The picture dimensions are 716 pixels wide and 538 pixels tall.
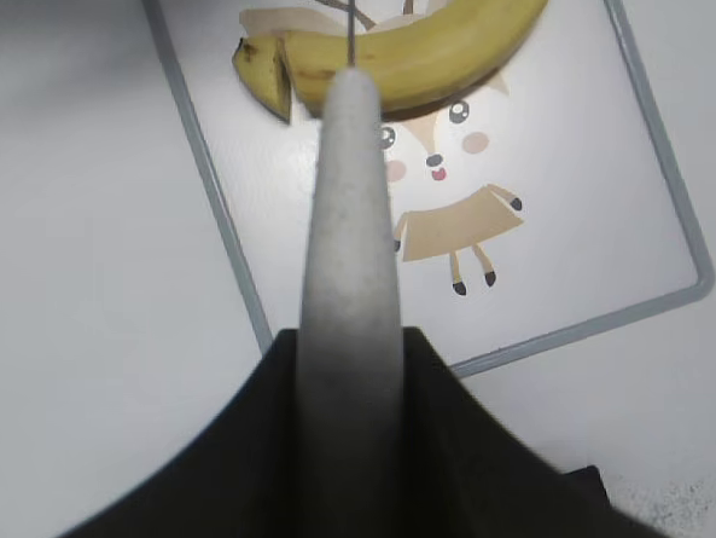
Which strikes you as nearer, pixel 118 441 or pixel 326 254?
pixel 326 254

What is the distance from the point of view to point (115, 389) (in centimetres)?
31.5

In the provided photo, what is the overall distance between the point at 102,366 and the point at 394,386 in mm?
261

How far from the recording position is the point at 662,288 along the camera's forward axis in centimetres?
29.2

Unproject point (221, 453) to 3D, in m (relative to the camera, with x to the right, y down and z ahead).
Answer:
(-0.017, 0.024, 0.077)

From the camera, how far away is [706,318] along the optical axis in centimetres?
29.5

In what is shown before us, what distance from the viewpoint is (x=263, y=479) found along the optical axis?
0.07 meters

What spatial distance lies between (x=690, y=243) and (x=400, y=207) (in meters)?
0.14

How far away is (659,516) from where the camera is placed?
0.30 meters

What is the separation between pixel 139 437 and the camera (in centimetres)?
31.5

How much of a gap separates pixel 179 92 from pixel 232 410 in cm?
25.5

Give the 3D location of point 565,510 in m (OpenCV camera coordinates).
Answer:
(0.022, 0.026, 0.064)

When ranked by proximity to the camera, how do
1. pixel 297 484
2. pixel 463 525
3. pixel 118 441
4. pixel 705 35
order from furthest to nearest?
pixel 118 441 > pixel 705 35 > pixel 297 484 > pixel 463 525

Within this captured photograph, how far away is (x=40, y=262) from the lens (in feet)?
1.03

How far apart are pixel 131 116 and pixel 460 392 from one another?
0.27 metres

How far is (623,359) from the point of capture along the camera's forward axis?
0.30 m

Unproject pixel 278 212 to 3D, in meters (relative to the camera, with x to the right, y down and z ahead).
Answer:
(-0.041, -0.029, 0.303)

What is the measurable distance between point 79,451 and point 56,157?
15.5 centimetres

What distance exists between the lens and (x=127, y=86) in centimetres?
30.7

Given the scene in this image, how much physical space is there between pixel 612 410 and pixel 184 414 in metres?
0.22

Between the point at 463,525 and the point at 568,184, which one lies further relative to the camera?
the point at 568,184

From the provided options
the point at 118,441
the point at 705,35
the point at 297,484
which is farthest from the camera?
the point at 118,441
